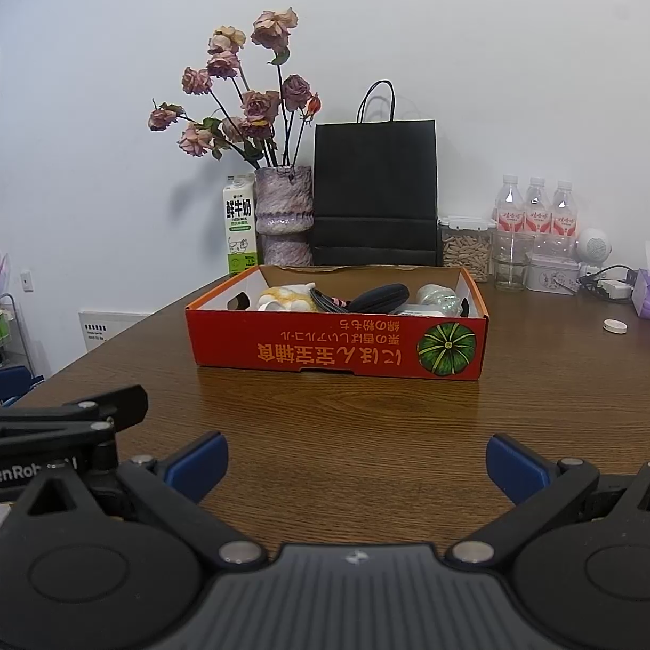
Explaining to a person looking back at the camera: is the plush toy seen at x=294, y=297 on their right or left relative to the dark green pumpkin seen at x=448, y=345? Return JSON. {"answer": "right"}
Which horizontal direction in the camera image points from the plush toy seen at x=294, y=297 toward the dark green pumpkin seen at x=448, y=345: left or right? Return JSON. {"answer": "right"}
